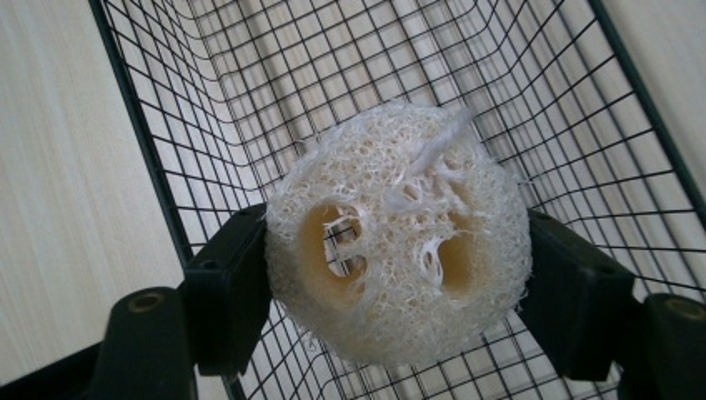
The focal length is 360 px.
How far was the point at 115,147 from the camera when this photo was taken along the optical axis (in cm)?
20.7

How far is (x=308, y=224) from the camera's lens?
73 mm

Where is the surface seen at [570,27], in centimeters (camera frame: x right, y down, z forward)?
(10.9, -8.6, 18.0)

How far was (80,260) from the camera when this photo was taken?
0.205 metres

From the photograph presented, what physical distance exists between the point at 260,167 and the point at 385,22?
0.102 m

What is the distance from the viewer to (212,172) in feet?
0.656

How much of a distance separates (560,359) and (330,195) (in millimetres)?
57

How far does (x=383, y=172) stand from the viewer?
6.7cm

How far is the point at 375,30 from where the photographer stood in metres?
0.193

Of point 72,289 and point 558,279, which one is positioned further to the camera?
point 72,289

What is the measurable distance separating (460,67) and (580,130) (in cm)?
6.7

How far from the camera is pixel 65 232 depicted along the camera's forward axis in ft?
0.679

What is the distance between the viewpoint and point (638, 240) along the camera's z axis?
0.564ft

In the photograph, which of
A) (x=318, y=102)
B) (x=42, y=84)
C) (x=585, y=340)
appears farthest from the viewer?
(x=42, y=84)

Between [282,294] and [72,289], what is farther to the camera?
[72,289]

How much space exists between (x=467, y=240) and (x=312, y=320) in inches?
1.40

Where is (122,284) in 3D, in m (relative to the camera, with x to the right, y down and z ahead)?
(-0.128, 0.047, 0.201)

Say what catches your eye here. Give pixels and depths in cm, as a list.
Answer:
- loofah (400, 239): 6.8 cm
